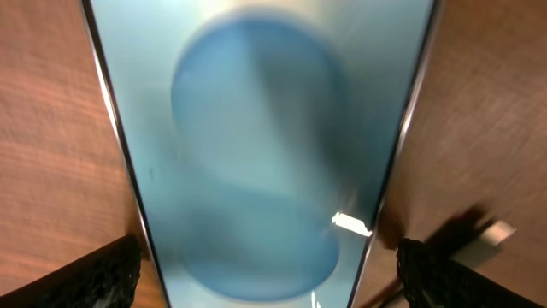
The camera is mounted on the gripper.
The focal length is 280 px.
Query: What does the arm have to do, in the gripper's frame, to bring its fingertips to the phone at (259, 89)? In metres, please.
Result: It needs 0.003m to the left, 0.056m up and 0.002m back.
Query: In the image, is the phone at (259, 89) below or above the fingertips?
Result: In the image, the phone at (259, 89) is above the fingertips.
